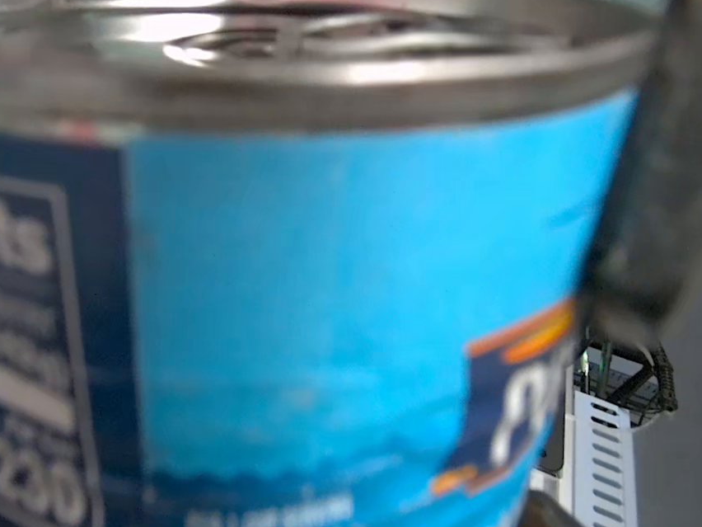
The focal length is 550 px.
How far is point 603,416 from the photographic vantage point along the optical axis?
1.604ft

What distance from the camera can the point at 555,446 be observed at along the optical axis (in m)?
0.457

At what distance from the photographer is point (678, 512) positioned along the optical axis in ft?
1.492

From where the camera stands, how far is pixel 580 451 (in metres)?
0.466

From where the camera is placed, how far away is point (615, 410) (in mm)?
493

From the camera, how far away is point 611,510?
44.5 centimetres
